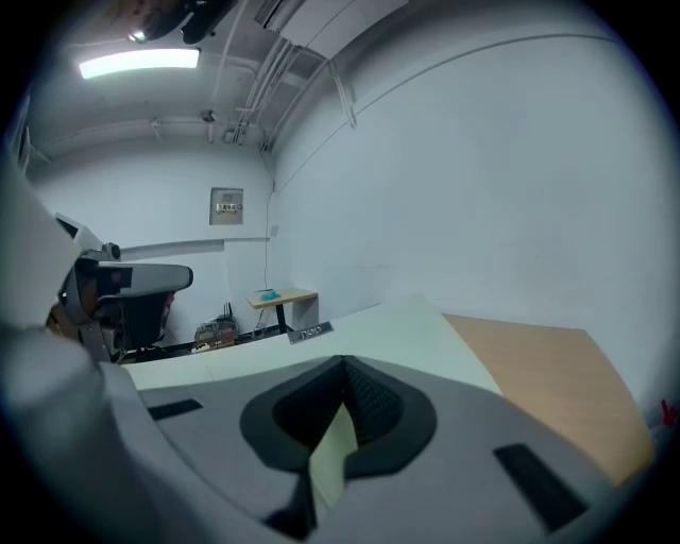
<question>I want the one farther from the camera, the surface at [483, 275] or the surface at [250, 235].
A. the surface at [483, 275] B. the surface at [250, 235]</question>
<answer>B. the surface at [250, 235]</answer>
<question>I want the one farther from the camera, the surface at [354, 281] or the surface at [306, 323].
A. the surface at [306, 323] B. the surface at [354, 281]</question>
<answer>A. the surface at [306, 323]</answer>
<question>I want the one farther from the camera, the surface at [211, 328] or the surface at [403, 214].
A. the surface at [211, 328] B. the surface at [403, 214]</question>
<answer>A. the surface at [211, 328]</answer>
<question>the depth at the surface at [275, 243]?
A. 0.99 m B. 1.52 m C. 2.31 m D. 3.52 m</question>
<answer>C. 2.31 m</answer>
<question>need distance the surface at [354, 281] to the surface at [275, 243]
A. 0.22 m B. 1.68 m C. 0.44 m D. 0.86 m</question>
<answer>B. 1.68 m</answer>
